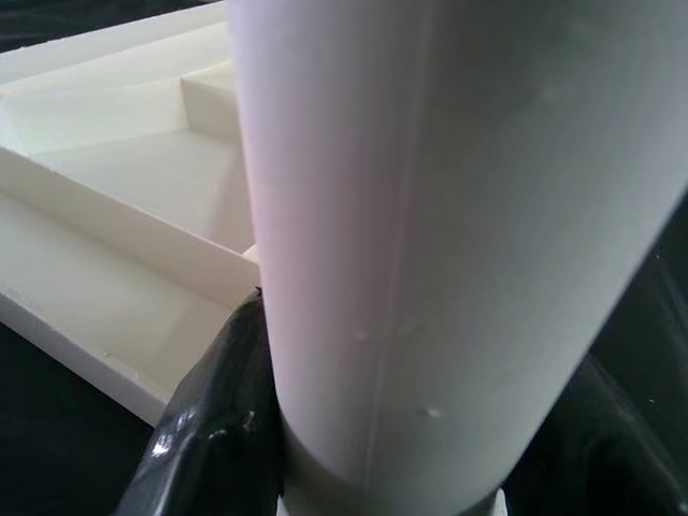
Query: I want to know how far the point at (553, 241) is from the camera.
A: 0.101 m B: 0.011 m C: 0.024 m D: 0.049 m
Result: D
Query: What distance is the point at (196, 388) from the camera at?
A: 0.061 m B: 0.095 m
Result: A
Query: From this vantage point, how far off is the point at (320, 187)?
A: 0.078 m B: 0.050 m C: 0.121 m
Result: B
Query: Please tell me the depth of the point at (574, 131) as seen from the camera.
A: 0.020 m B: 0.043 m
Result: B
